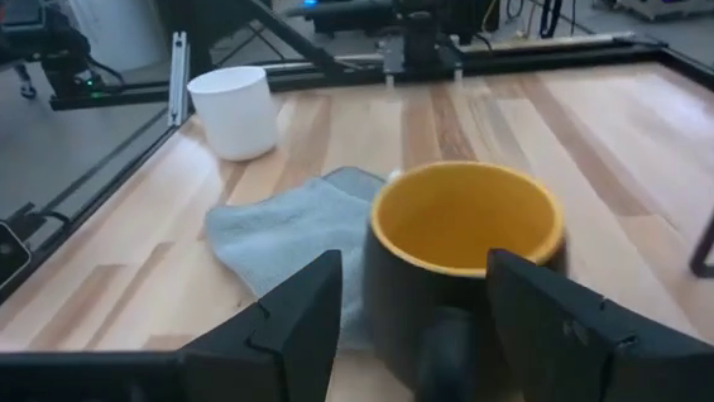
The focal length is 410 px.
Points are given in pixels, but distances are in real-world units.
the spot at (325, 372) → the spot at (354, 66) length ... 64.1 cm
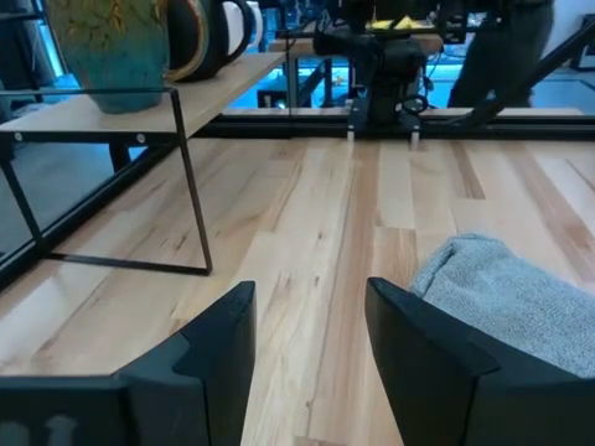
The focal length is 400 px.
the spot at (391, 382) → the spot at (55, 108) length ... 43.6 cm
